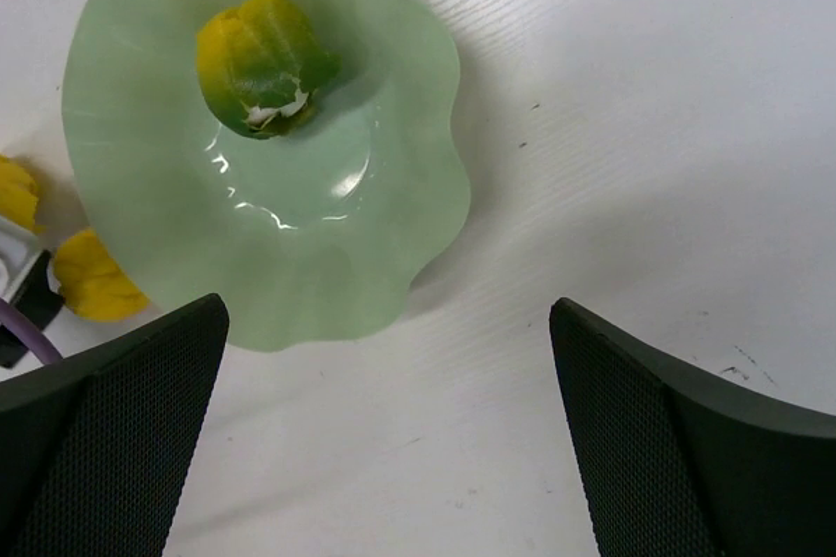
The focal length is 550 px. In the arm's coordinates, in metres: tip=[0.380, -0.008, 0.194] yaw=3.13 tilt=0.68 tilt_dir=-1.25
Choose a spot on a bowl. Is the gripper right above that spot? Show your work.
Bowl: at (379, 323)
Where the gripper would land: (461, 219)
Offset right in the image: about -0.042 m
Offset up in the image: about -0.059 m
Image right, in the arm's axes = (cos(yaw), sin(yaw)) = (cos(3.13), sin(3.13)) = (-1.000, 0.012)
Image up, in the arm's axes = (-sin(yaw), cos(yaw)) = (-0.012, -1.000)
Move = offset right * image right + offset up * image up = -0.042 * (-1.000, 0.012) + (-0.059) * (-0.012, -1.000) = (0.043, 0.058) m
Target = tip + move = (0.380, -0.008) + (0.043, 0.058) = (0.423, 0.050) m
Length of the move = sqrt(0.043^2 + 0.058^2) = 0.072 m
Lined up (within 0.02 m)? 0.072 >= 0.02, so no
